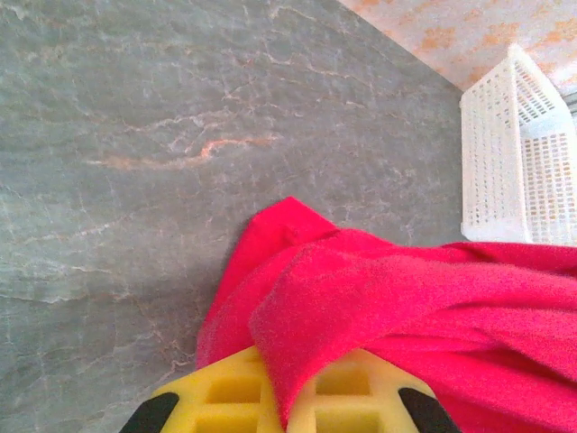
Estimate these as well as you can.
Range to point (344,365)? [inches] Around 2.8 in.
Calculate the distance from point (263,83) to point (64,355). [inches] Around 11.9 in.
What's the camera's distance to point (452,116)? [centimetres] Around 61.3 cm.
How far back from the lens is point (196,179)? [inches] Around 12.3 in.
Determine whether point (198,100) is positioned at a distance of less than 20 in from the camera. Yes.
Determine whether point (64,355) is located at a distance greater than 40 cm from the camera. No.
